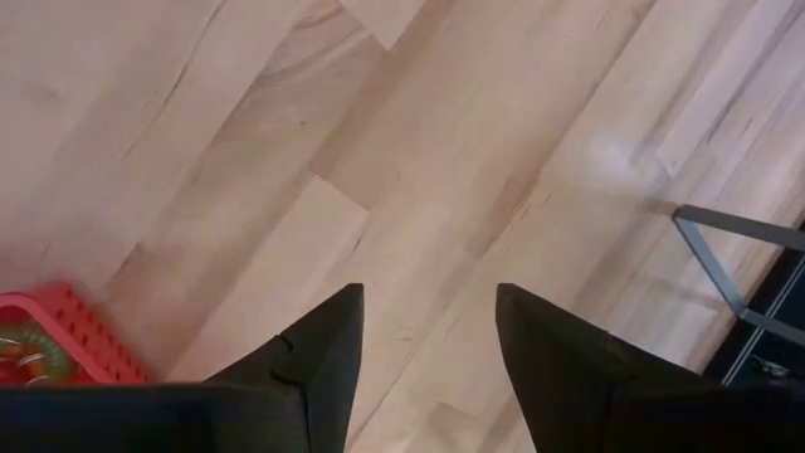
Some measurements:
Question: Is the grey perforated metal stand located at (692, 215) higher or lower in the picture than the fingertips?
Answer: Higher.

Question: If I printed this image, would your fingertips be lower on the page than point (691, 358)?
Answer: No.

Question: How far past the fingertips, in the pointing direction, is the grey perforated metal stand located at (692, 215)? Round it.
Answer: 26cm.

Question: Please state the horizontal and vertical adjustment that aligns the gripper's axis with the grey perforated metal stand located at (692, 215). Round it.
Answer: Right by 26cm, then down by 6cm.

